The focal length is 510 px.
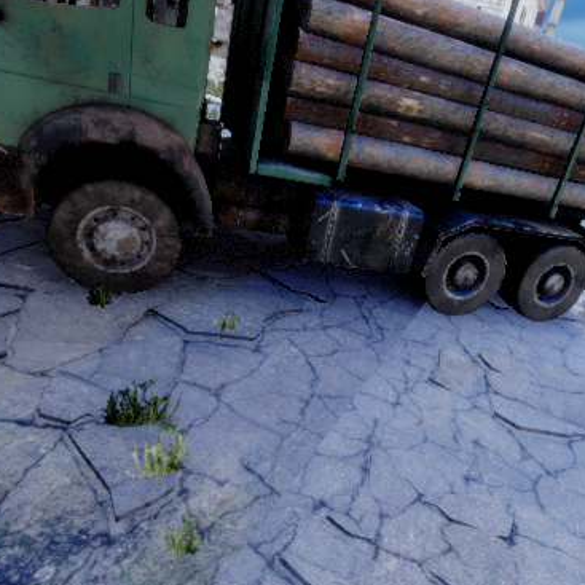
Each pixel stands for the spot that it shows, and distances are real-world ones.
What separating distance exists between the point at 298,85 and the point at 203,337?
266 cm

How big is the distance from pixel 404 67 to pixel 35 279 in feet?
14.5

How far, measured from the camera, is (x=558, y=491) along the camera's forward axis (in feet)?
13.2

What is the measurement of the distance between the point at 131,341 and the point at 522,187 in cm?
479

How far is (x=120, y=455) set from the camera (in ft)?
12.0

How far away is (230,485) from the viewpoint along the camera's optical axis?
360 cm

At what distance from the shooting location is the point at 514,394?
529 centimetres

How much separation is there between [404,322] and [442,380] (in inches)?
53.1

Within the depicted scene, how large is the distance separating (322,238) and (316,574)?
3.61 meters

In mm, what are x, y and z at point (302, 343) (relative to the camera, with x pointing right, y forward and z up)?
(135, 5547, -550)

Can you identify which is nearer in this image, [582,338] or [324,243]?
[324,243]

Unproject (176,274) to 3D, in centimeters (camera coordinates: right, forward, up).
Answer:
(-139, 656, 22)

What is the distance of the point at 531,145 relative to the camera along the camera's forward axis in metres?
5.82

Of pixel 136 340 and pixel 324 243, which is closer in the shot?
pixel 136 340

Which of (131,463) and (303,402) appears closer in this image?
(131,463)

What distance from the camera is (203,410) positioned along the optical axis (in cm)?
428

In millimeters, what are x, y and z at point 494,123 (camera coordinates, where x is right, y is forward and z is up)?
(2335, 5574, 1939)

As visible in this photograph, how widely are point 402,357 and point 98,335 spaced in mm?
3097

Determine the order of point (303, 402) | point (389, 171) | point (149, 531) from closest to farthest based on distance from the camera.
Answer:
point (149, 531) → point (303, 402) → point (389, 171)

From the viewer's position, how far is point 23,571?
2882 millimetres

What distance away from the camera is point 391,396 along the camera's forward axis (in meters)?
4.91

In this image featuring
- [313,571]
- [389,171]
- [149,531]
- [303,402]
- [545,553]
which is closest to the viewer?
[313,571]

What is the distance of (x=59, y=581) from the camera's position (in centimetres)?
286
